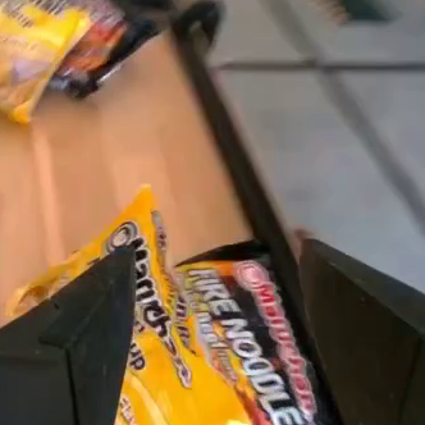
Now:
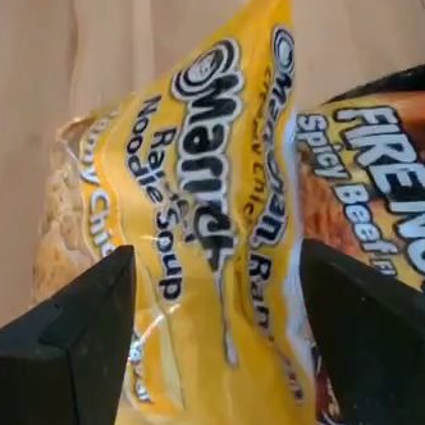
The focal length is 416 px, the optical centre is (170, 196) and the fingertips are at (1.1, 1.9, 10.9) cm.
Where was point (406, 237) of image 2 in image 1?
[230, 338]
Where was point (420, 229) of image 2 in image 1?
[235, 333]
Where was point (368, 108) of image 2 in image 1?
[202, 269]
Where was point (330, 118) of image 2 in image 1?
[185, 274]
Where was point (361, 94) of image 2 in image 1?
[197, 261]
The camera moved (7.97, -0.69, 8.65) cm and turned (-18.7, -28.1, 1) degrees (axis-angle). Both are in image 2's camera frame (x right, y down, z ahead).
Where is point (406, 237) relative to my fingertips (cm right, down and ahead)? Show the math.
Same point in image 1: (230, 338)
Lens distortion: small
With the camera's turn undone = (230, 338) rotated by (18.7, 28.1, -1) degrees = (467, 206)
Shift in x = 467 − 406 = 61 px
Pixels from centre = 467 − 170 = 297 px
Depth = (focal length × move right − pixels from centre × move ahead) ÷ shift = (416 × 7.97 − 297 × 8.65) ÷ 61 = (3315.52 − 2569.05) ÷ 61 = 746.47 ÷ 61 = 12.2 cm
Right of the camera = (x − centre x) × depth ÷ focal length = (406 − 170) × 12.2 ÷ 416 = 6.9 cm
Down from the camera = (y − centre y) × depth ÷ focal length = (237 − 196) × 12.2 ÷ 416 = 1.2 cm
Offset = (right, down, depth) − fingertips = (6.9, 1.2, 12.2) − (1.1, 1.9, 10.9) = (5.8, -0.7, 1.3) cm
Between the fingers? no
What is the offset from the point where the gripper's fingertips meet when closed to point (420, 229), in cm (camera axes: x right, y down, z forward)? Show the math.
Same point in image 1: (235, 333)
Lens distortion: small
With the camera's turn undone = (235, 333) rotated by (18.7, 28.1, -1) degrees = (475, 201)
Shift in x = 475 − 420 = 55 px
Pixels from centre = 475 − 170 = 305 px
Depth = (focal length × move right − pixels from centre × move ahead) ÷ shift = (416 × 7.97 − 305 × 8.65) ÷ 55 = (3315.52 − 2638.25) ÷ 55 = 677.27 ÷ 55 = 12.3 cm
Right of the camera = (x − centre x) × depth ÷ focal length = (420 − 170) × 12.3 ÷ 416 = 7.4 cm
Down from the camera = (y − centre y) × depth ÷ focal length = (229 − 196) × 12.3 ÷ 416 = 1.0 cm
Offset = (right, down, depth) − fingertips = (7.4, 1.0, 12.3) − (1.1, 1.9, 10.9) = (6.3, -0.9, 1.4) cm
Between the fingers? no
